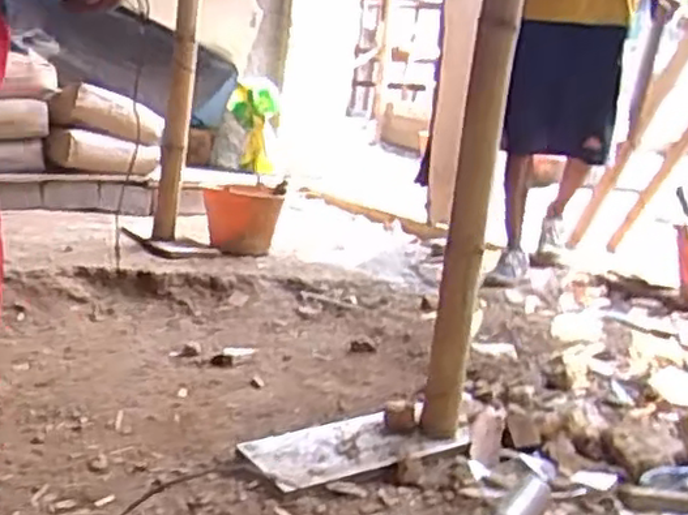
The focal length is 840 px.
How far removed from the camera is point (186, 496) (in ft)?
4.11

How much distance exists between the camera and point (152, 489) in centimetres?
127.4

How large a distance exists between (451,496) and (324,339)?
744 millimetres

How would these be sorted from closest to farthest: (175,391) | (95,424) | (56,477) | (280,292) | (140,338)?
(56,477) < (95,424) < (175,391) < (140,338) < (280,292)

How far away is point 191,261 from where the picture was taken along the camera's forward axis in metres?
2.25

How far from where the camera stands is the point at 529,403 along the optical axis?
5.457ft

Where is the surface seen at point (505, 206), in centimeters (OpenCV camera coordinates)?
(54.4, -17.1, 280.6)

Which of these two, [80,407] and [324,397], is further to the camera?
[324,397]

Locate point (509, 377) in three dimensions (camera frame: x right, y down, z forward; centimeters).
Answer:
(35.3, 25.6, 178.5)

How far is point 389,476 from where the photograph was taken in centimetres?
136.7

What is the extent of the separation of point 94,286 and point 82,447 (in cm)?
72.7

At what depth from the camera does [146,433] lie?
144.7cm

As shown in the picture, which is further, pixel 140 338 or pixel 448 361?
pixel 140 338

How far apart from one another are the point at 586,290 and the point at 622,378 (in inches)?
35.03

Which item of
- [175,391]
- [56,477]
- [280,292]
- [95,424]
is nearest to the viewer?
[56,477]

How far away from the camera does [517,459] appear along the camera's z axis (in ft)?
4.80

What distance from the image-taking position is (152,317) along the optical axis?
201.7 centimetres

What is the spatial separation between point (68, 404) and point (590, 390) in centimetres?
106.2

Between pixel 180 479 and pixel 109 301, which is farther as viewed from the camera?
pixel 109 301

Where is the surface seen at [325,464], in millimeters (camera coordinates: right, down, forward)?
(-30, 342, 1381)

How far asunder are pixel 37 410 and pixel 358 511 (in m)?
0.62

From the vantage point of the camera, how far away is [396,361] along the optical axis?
6.344 ft

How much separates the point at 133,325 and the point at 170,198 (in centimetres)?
59.7
